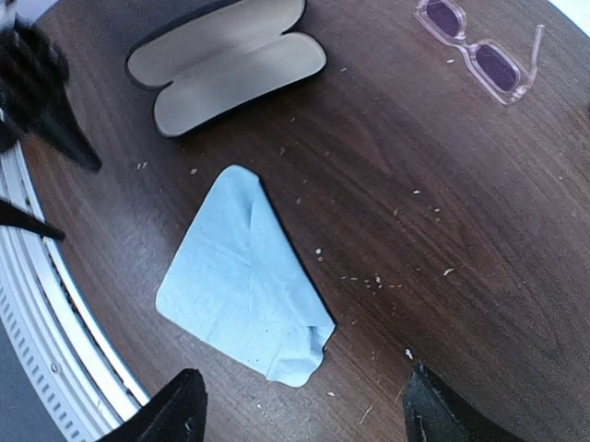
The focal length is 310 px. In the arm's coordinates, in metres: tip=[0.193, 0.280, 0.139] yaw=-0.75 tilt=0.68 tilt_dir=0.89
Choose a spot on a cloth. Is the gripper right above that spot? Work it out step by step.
Cloth: at (244, 275)
Going straight down, the gripper lands at: (314, 341)
Gap right in the image ≈ -0.051 m
Gap up in the image ≈ 0.048 m
Image right, in the arm's axes = (cos(yaw), sin(yaw)) = (cos(-0.75), sin(-0.75)) = (0.732, -0.682)
Image up, in the arm's axes = (-sin(yaw), cos(yaw)) = (0.682, 0.732)
Move = gap right × image right + gap up × image up = -0.051 × (0.732, -0.682) + 0.048 × (0.682, 0.732) = (-0.005, 0.070) m
New position = tip + move = (0.193, 0.280) + (-0.005, 0.070) = (0.188, 0.350) m
Distance to move = √((-0.005)² + 0.070²) = 0.070 m
Lined up (within 0.02 m)? 0.070 ≥ 0.02, so no
